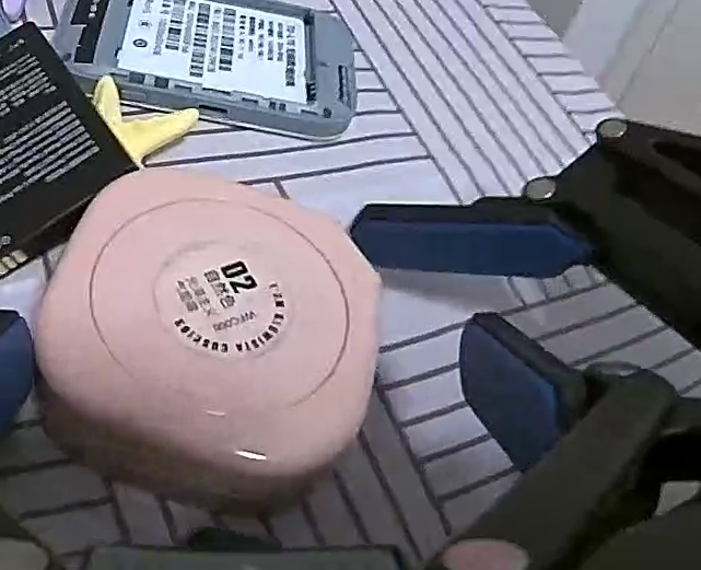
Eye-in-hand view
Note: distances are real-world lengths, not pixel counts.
Prompt: What's the length of the vector from point (6, 446) to point (585, 315)?
Response: 7 in

Prompt: Report the depth value at point (337, 190).
Response: 10 in

Prompt: Calculate the distance from point (563, 289) to point (548, 135).
Response: 3 in

Prompt: Let me check the distance from point (396, 80) to point (457, 467).
Response: 6 in

Prompt: How far does point (548, 135) lie from the point of view of this shot?
Response: 11 in

Prompt: So how far away from us is point (396, 80) in this picture?
Response: 11 in

Prompt: Which sits closer to the camera, point (6, 446) or point (563, 289), in this frame?
Response: Point (6, 446)

Prompt: In terms of distance to the camera, which is greater: point (585, 315) or point (457, 467)?
Response: Point (585, 315)

